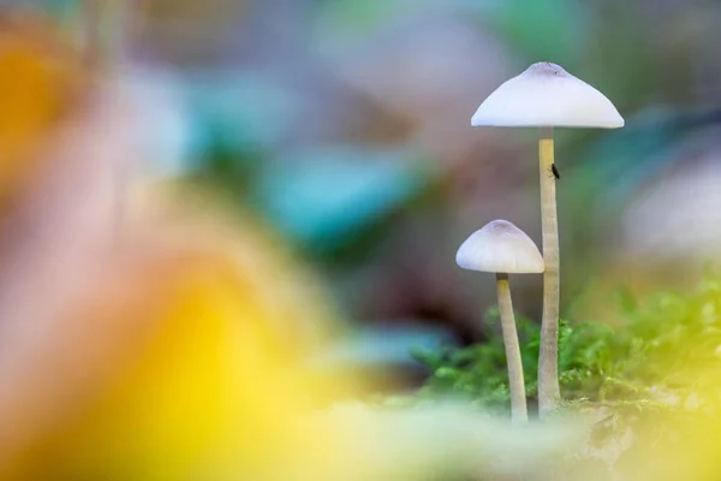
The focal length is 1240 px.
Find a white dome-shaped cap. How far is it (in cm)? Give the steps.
Position in the image: (547, 102)
Edges: (481, 104), (612, 104)
Apparent span = 612 − 481 = 131 px
Physical span ≈ 2.1 cm
Distance from the camera = focal length × physical span / apparent span = 1240 × 2.1 / 131 = 19.9 cm
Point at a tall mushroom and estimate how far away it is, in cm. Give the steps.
Position in the image: (548, 112)
Edges: (546, 61), (548, 410)
Apparent span = √((548 − 546)² + (410 − 61)²) = 349 px
Physical span ≈ 5.6 cm
Distance from the camera = focal length × physical span / apparent span = 1240 × 5.6 / 349 = 19.9 cm
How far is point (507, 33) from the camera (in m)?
0.29
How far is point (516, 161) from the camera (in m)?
0.29
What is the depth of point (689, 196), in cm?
28.2
